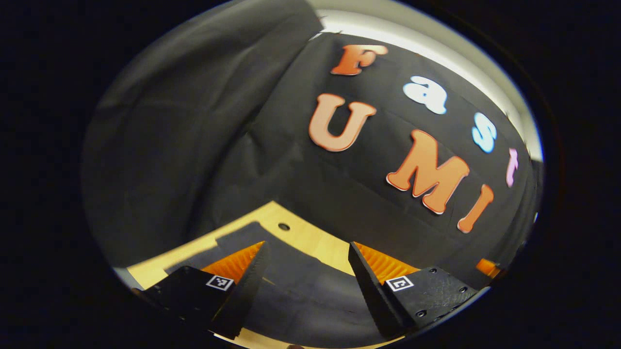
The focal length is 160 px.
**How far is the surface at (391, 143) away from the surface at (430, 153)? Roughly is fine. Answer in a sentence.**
That's roughly 7 inches.

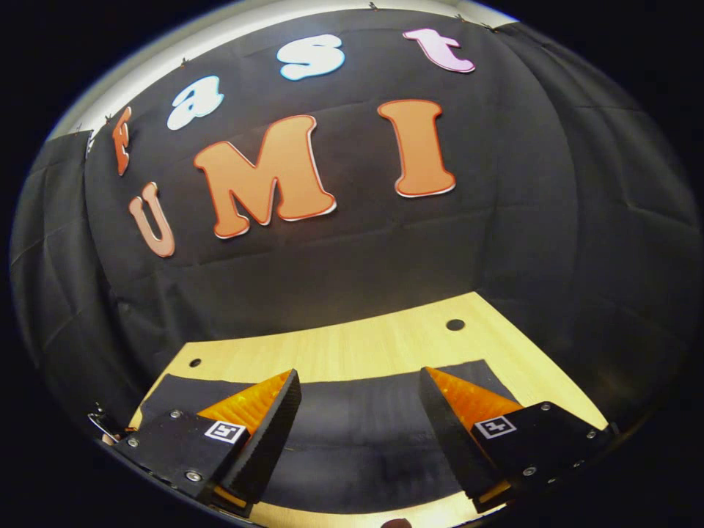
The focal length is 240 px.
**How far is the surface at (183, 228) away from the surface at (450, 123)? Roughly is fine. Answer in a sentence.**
That's roughly 33 inches.

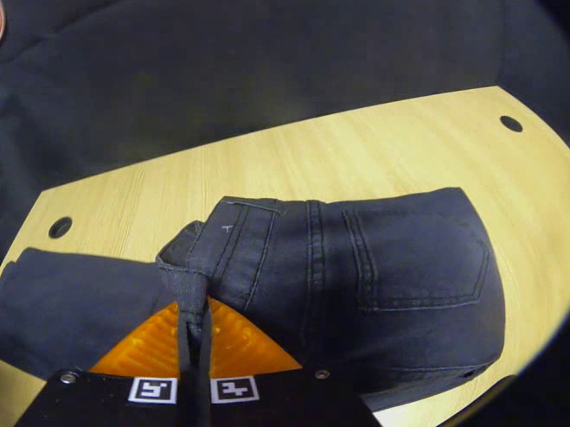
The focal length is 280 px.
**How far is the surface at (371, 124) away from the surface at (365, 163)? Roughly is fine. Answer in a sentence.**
That's roughly 4 inches.

